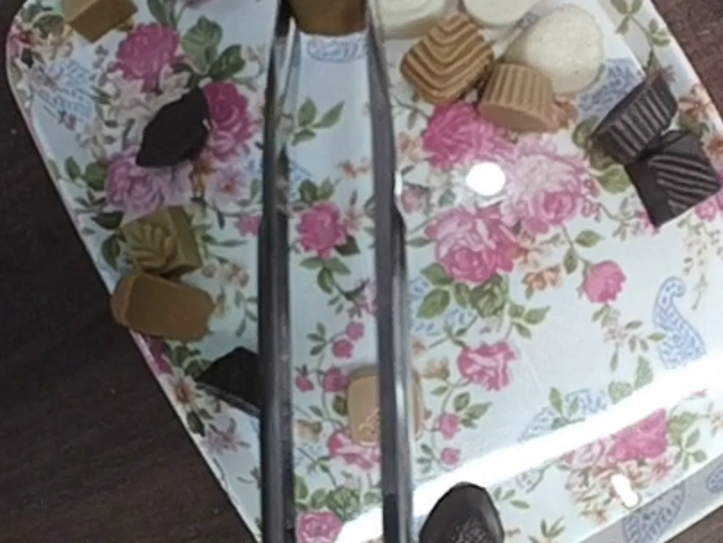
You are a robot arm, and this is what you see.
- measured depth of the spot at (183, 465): 21.6 cm
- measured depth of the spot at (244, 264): 20.6 cm
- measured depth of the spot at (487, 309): 20.1 cm
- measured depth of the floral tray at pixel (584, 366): 19.9 cm
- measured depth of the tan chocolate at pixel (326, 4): 10.8 cm
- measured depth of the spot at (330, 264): 20.4 cm
